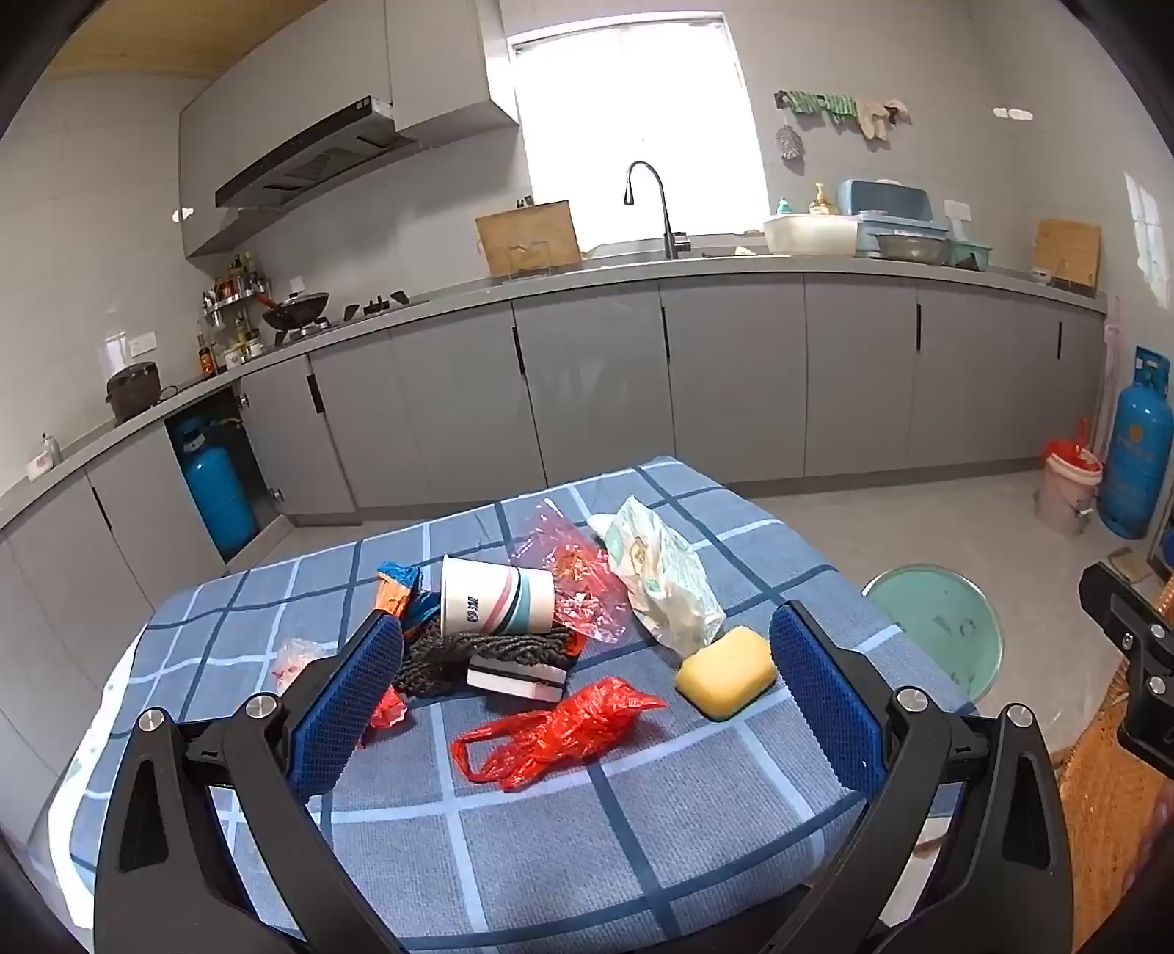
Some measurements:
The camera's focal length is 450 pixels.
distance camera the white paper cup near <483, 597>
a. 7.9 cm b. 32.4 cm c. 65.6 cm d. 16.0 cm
b
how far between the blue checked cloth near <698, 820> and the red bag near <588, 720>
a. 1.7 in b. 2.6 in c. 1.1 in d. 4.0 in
d
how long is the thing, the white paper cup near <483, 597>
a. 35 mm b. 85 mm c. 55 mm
b
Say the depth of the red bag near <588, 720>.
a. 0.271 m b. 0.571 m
a
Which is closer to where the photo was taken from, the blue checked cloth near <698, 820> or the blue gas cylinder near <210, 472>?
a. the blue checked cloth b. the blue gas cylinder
a
